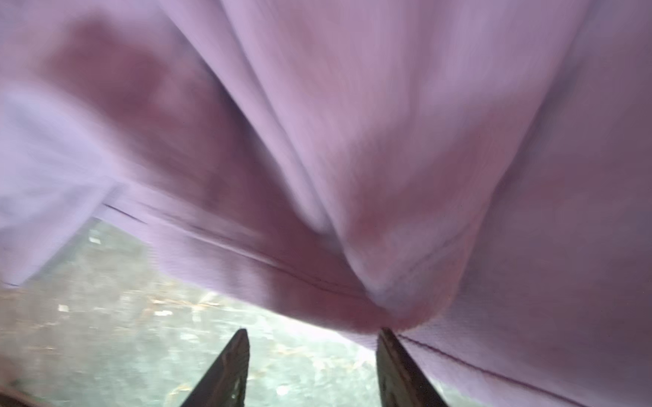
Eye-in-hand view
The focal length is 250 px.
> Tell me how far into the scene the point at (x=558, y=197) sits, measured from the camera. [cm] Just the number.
9.9
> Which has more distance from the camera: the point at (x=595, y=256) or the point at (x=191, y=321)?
point at (x=191, y=321)
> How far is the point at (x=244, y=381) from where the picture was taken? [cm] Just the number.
8.9
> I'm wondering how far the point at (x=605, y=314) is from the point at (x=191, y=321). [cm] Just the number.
22.0
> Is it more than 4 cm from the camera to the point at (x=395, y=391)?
yes
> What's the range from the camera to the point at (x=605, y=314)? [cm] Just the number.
9.9
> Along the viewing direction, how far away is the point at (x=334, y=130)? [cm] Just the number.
10.5
